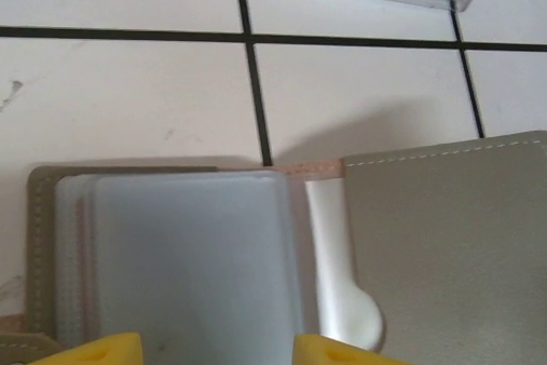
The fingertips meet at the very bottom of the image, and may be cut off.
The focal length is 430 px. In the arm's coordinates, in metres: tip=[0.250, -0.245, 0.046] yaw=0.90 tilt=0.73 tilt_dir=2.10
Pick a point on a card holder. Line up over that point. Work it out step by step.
Card holder: at (456, 249)
Where the gripper would land: (187, 340)
Offset right in the image: about 0.076 m
Offset up in the image: about 0.025 m
Image right, in the arm's axes = (cos(yaw), sin(yaw)) = (cos(0.90), sin(0.90)) = (0.622, 0.783)
Image up, in the arm's axes = (-sin(yaw), cos(yaw)) = (-0.783, 0.622)
Move = offset right * image right + offset up * image up = 0.076 * (0.622, 0.783) + 0.025 * (-0.783, 0.622) = (0.028, 0.075) m
Target = tip + move = (0.250, -0.245) + (0.028, 0.075) = (0.278, -0.170) m
Length of the move = sqrt(0.028^2 + 0.075^2) = 0.080 m
Lined up already (within 0.02 m)? 0.080 >= 0.02, so no
